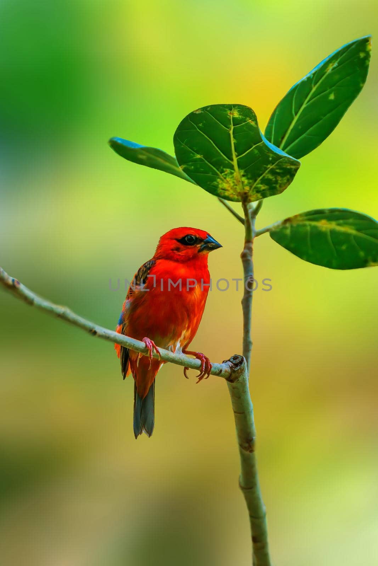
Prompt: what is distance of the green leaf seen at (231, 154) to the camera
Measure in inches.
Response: about 17.2 in

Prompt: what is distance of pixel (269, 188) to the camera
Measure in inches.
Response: about 17.5 in

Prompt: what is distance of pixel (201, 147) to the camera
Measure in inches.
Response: about 17.3 in

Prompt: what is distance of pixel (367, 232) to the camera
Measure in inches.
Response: about 18.0 in

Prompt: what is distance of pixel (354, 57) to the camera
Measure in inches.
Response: about 17.5 in

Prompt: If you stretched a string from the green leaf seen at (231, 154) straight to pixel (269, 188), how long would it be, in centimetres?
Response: about 3.0 cm

